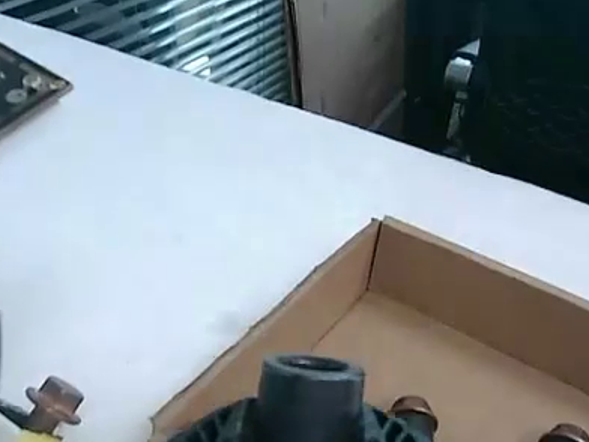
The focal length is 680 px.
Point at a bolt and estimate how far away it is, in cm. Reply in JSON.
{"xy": [56, 400], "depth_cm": 22.8}
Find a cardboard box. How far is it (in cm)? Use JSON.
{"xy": [510, 355], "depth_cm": 30.0}
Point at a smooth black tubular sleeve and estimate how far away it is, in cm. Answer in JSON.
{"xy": [302, 433], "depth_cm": 11.9}
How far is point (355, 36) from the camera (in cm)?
117.0
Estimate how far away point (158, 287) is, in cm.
34.0
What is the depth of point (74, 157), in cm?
42.5
